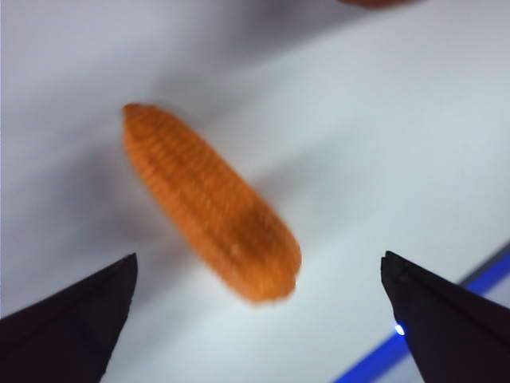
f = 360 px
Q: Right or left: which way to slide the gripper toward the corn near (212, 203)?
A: left
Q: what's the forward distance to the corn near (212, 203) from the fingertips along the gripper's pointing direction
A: about 55 millimeters
